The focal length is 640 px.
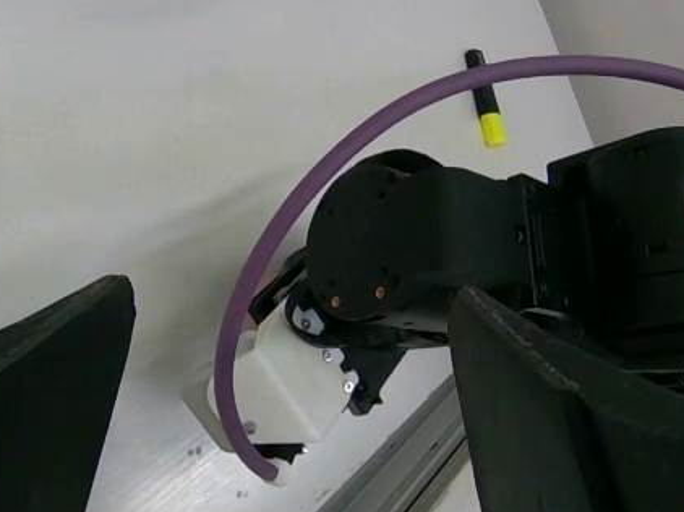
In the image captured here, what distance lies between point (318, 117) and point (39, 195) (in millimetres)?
228

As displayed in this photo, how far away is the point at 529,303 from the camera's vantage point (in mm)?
221

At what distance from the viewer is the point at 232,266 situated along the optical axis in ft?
1.334

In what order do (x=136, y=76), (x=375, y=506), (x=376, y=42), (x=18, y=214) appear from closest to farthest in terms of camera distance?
(x=18, y=214), (x=136, y=76), (x=375, y=506), (x=376, y=42)

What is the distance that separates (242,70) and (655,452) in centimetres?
42.0

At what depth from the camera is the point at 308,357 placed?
282mm

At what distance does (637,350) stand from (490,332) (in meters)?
0.131

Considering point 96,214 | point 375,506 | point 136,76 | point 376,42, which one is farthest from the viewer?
point 376,42

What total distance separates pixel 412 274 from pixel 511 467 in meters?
0.101

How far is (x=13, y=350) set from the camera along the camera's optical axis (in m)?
0.096

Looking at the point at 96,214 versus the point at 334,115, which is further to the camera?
the point at 334,115

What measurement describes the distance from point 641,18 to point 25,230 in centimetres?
80.4

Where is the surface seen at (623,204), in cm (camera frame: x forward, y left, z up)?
(22.9, -9.9, 1.8)

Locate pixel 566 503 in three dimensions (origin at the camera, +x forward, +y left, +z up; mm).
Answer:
(84, -29, -32)

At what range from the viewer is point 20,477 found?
0.094 meters

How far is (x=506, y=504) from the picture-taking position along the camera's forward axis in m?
0.108

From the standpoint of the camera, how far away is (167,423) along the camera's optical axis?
0.356 metres

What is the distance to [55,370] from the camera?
0.105m

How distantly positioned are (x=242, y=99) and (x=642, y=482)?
40.7 cm

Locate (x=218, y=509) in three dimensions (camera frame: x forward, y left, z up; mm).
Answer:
(368, 71, -145)

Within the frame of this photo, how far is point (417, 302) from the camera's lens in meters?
0.209

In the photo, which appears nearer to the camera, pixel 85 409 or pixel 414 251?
pixel 85 409

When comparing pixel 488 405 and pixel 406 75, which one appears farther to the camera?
pixel 406 75
